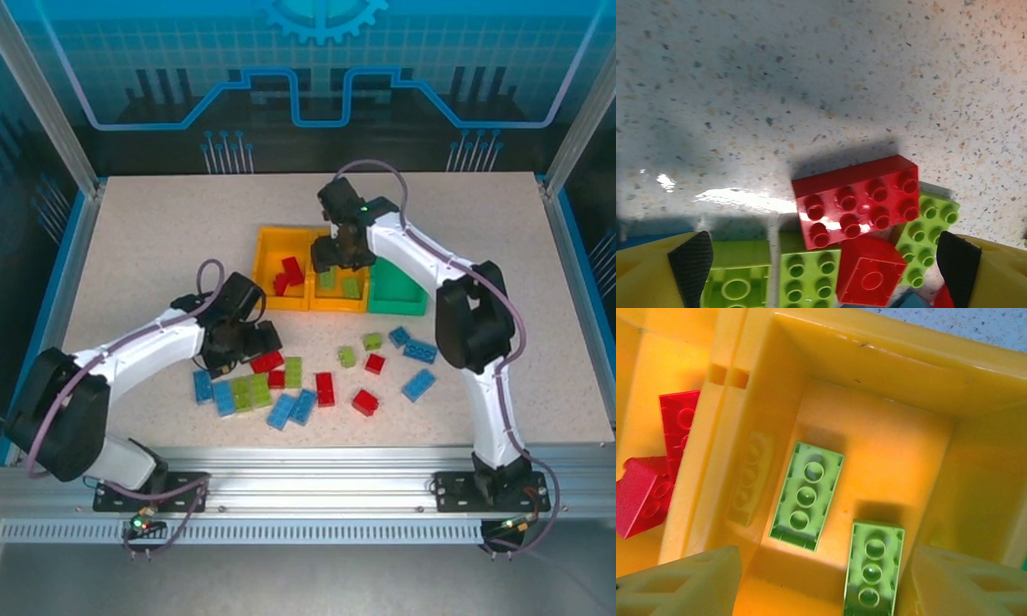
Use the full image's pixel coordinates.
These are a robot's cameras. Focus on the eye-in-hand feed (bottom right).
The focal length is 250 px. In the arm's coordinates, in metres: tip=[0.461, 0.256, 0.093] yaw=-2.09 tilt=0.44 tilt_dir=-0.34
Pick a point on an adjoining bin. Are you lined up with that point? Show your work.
Adjoining bin: at (642, 372)
Where the gripper would land: (835, 513)
Error right in the picture ≈ -0.135 m
Error up in the picture ≈ 0.100 m
Picture right, in the arm's axes = (cos(yaw), sin(yaw)) = (cos(-2.09), sin(-2.09)) = (-0.496, -0.868)
Picture up, in the arm's axes = (-sin(yaw), cos(yaw)) = (0.868, -0.496)
Move = error right · picture right + error up · picture up = -0.135 · (-0.496, -0.868) + 0.100 · (0.868, -0.496) = (0.154, 0.068) m
Target = tip + move = (0.461, 0.256) + (0.154, 0.068) = (0.615, 0.324) m
Length of the move = √(0.154² + 0.068²) = 0.168 m
Lined up (within 0.02 m)? 0.168 ≥ 0.02, so no
